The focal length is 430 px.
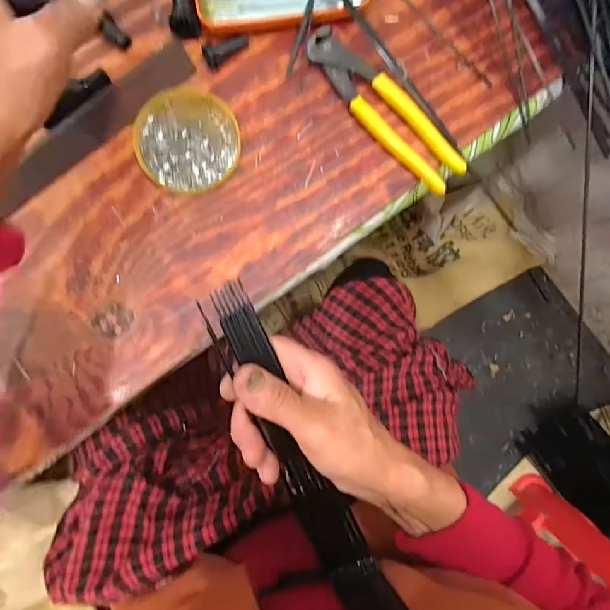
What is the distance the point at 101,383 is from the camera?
0.35m

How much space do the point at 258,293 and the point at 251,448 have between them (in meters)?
0.14

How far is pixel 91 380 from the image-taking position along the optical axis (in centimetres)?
35.0

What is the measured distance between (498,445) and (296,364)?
1024 mm

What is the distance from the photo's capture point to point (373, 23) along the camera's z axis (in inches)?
14.84

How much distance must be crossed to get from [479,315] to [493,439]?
33.2 centimetres

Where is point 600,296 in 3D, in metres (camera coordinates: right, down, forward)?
(0.705, -0.019, 0.995)

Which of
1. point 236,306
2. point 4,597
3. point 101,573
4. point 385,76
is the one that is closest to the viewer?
point 236,306

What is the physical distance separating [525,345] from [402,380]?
0.76m

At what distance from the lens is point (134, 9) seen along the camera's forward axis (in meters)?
0.37

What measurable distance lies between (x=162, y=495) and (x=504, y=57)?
0.55m

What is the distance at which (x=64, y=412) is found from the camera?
345 mm

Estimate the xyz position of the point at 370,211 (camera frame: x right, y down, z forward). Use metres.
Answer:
(0.057, -0.080, 0.368)

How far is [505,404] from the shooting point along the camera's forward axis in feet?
3.65

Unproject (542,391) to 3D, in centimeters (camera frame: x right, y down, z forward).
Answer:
(63.5, 23.2, 111.1)

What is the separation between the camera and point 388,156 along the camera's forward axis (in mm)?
366

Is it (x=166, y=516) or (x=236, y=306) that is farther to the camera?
(x=166, y=516)

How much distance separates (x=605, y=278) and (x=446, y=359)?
595 millimetres

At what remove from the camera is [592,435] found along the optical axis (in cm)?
101.4

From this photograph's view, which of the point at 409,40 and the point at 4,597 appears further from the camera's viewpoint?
the point at 4,597

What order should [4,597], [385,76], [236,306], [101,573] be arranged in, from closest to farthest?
1. [236,306]
2. [385,76]
3. [101,573]
4. [4,597]

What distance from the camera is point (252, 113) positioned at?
1.207ft

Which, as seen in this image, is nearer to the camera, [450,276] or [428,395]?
[428,395]
